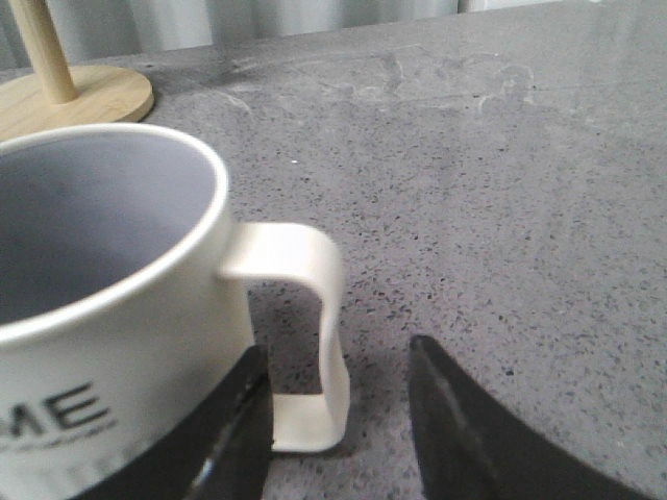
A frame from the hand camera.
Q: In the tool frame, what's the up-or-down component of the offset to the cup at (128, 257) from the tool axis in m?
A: 0.008 m up
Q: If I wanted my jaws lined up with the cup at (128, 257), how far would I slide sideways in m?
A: 0.067 m left
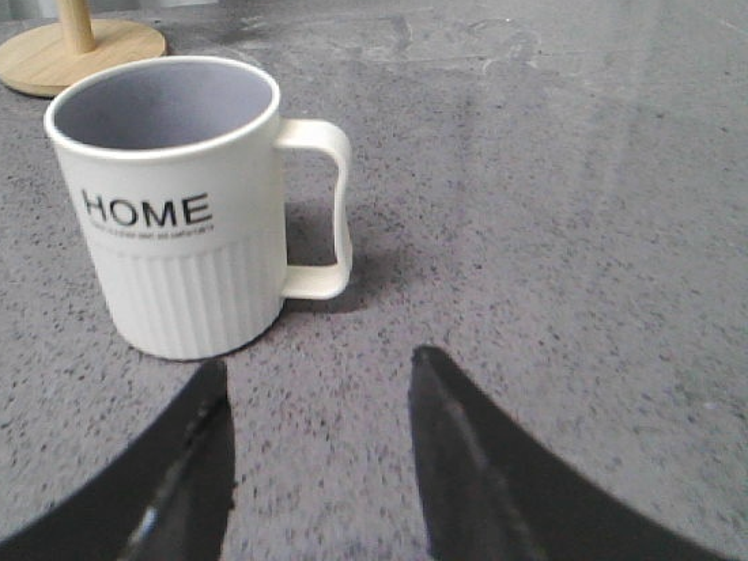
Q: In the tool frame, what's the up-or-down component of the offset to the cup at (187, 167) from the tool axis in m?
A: 0.011 m up
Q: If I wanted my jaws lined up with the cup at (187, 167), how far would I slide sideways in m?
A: 0.043 m left
